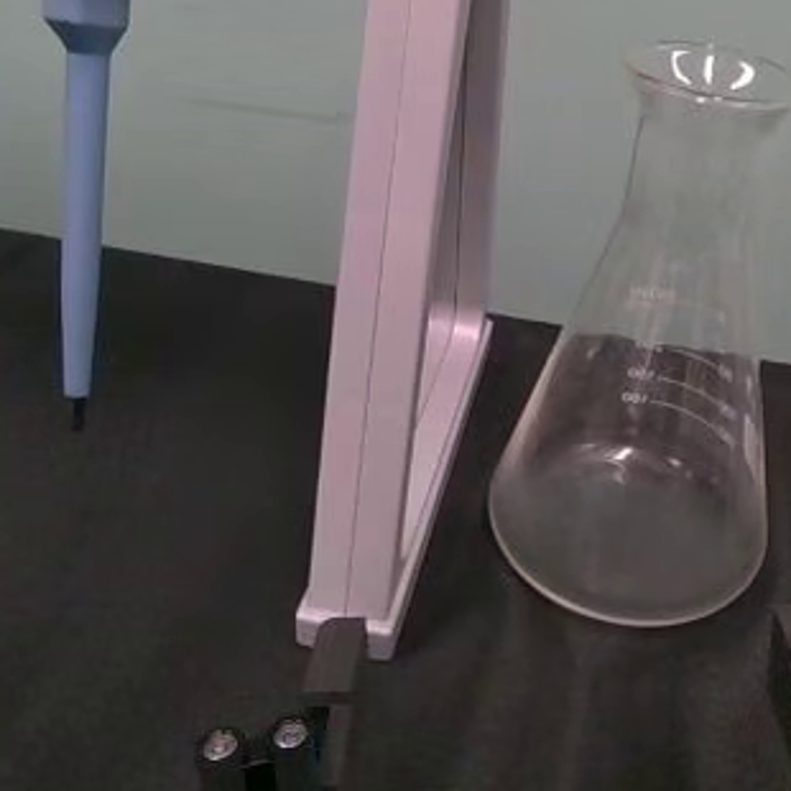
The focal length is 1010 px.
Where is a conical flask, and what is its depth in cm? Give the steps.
Pixel: (628, 496)
Endpoints: (621, 621), (661, 45)
Span in pixels = √((661 - 621)² + (621 - 45)²) = 577 px
Actual span ≈ 15.3 cm
Distance = focal length · actual span / span in pixels = 1010 · 15.3 / 577 = 26.8 cm
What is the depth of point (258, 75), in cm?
67.3
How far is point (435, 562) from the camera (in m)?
0.294
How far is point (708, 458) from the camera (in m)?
0.258
